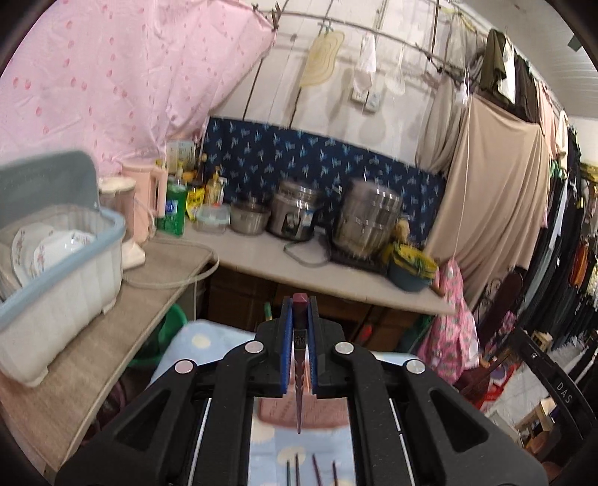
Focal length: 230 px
Query: What's the z-distance of the point at (362, 286) from the camera?
Result: 86.9 cm
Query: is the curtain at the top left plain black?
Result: no, it's pink with a small printed pattern.
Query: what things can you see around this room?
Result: pots, a dish rack with plates, bottles, a pink kettle, hanging clothes, a pink curtain, a blue patterned wall covering
Query: How far from the camera would you say the point at (281, 332) is?
Result: 9.2 cm
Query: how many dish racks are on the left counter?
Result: there's one dish rack on the left counter.
